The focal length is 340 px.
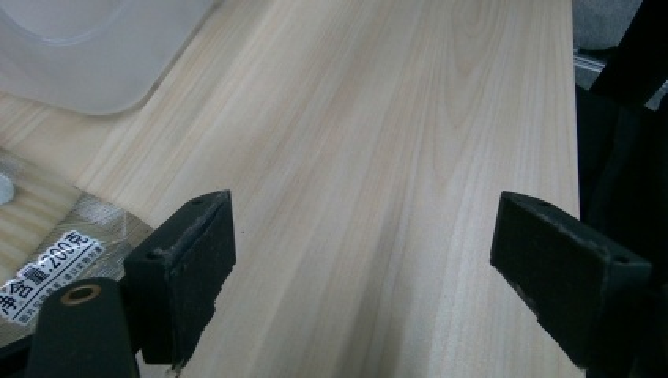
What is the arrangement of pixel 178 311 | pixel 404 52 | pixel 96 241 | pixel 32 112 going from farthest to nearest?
pixel 404 52, pixel 32 112, pixel 96 241, pixel 178 311

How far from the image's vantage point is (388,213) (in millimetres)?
161

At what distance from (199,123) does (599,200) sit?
289mm

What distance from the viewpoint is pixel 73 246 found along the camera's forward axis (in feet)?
0.416

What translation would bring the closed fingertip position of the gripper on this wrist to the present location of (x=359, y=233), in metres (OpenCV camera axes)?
(0.002, 0.013, 0.041)

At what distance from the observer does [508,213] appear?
3.50 inches

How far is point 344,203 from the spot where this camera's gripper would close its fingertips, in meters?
0.048

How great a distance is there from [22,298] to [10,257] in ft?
0.049

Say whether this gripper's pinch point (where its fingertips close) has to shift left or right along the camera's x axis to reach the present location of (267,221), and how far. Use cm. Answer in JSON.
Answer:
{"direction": "left", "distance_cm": 4.0}

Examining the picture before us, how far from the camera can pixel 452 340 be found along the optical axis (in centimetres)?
13.7

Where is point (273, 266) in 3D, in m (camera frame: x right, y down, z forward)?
(-0.026, 0.033, 0.144)

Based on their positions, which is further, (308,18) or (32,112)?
(308,18)

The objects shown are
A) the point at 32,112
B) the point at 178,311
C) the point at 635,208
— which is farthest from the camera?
the point at 635,208

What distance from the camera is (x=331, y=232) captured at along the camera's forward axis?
0.505ft

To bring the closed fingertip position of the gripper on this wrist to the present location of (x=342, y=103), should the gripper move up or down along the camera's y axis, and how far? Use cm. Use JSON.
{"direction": "up", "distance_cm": 5.5}

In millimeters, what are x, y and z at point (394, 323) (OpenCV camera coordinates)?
(24, 54, 138)

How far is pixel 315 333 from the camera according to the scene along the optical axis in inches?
5.26

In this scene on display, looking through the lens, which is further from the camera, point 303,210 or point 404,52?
point 404,52

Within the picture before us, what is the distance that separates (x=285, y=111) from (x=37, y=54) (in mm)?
102

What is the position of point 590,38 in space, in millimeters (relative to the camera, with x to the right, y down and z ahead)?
(1041, -614, 1379)

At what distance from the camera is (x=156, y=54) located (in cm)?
16.9

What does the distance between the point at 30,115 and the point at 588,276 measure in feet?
0.751

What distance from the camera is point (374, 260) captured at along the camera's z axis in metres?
0.150

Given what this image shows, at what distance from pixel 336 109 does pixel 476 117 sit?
80 mm

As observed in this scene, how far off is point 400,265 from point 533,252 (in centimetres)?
7.4

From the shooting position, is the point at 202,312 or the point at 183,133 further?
the point at 183,133

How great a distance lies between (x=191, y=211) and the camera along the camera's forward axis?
76 millimetres
